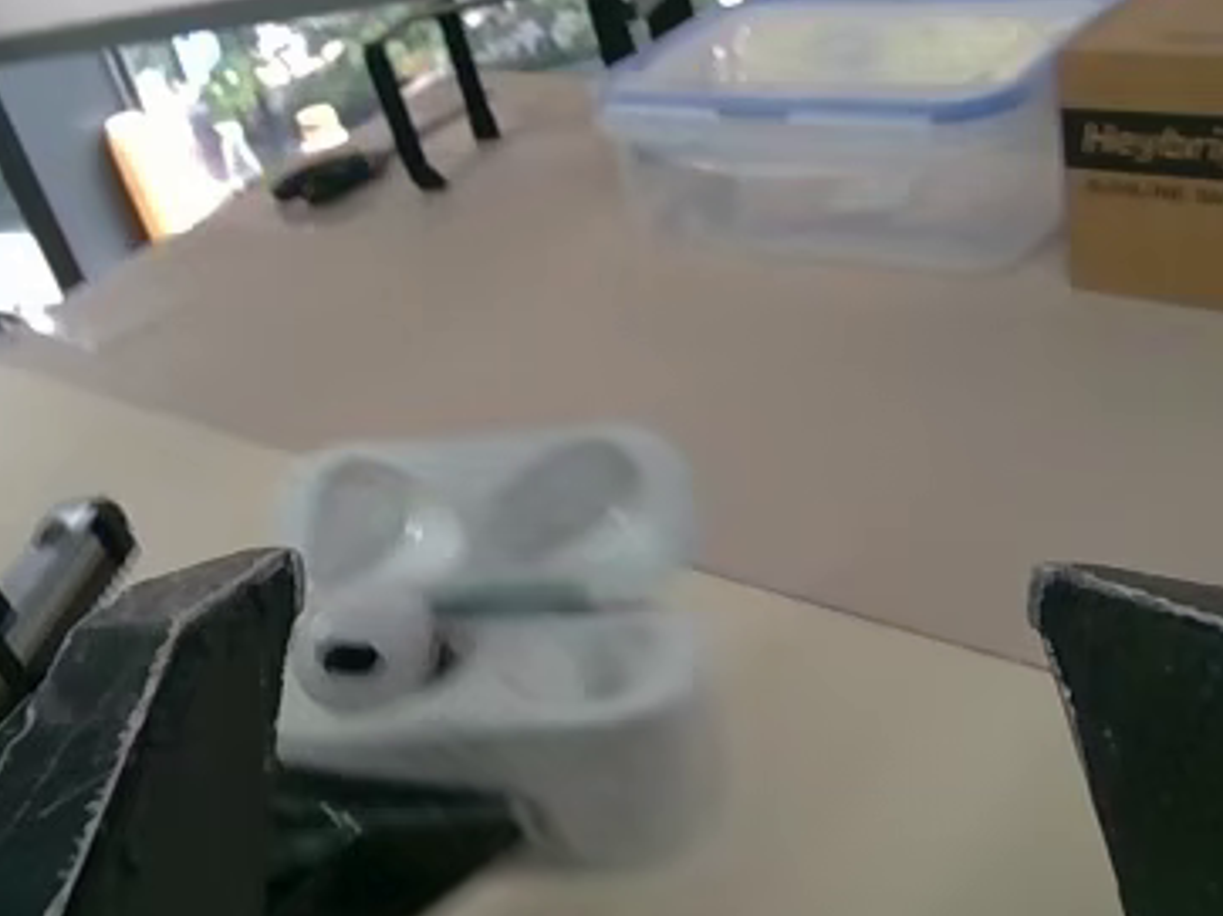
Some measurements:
Q1. Does the lid at (579, 515) stretch wider than 4 centimetres? (Y/N)
A1. N.

Q2. How far into the scene is the lid at (579, 515), counting from the camera? Use cm. Digits only.
A2. 16.7

Q3. distance camera the earbud at (363, 643)
Use cm. Digits only.
A3. 15.7

